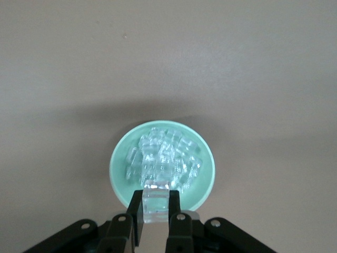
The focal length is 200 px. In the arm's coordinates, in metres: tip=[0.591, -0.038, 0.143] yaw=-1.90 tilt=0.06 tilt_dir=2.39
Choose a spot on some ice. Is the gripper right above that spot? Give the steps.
Ice: at (164, 153)
Where the gripper would land: (156, 201)
Offset right in the image ≈ 0.003 m
Offset up in the image ≈ 0.002 m
Image right, in the arm's axes = (cos(yaw), sin(yaw)) = (cos(-1.90), sin(-1.90)) = (-0.323, -0.946)
Image up, in the arm's axes = (-sin(yaw), cos(yaw)) = (0.946, -0.323)
Move = offset right · image right + offset up · image up = 0.003 · (-0.323, -0.946) + 0.002 · (0.946, -0.323) = (0.001, -0.003) m
Target = tip + move = (0.591, -0.038) + (0.001, -0.003) = (0.592, -0.041) m
Length of the move = √(0.001² + (-0.003)²) = 0.003 m
Lined up (within 0.02 m)? 0.003 < 0.02, so yes
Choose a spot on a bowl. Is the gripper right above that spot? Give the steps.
Bowl: at (204, 179)
Where the gripper would land: (156, 201)
Offset right in the image ≈ 0.057 m
Offset up in the image ≈ -0.030 m, ignoring height (the point only appears above the landing spot because of the viewpoint)
Image right, in the arm's axes = (cos(yaw), sin(yaw)) = (cos(-1.90), sin(-1.90)) = (-0.323, -0.946)
Image up, in the arm's axes = (-sin(yaw), cos(yaw)) = (0.946, -0.323)
Move = offset right · image right + offset up · image up = 0.057 · (-0.323, -0.946) + (-0.030) · (0.946, -0.323) = (-0.047, -0.044) m
Target = tip + move = (0.591, -0.038) + (-0.047, -0.044) = (0.544, -0.082) m
Length of the move = √((-0.047)² + (-0.044)²) = 0.064 m
Lined up (within 0.02 m)? 0.064 ≥ 0.02, so no
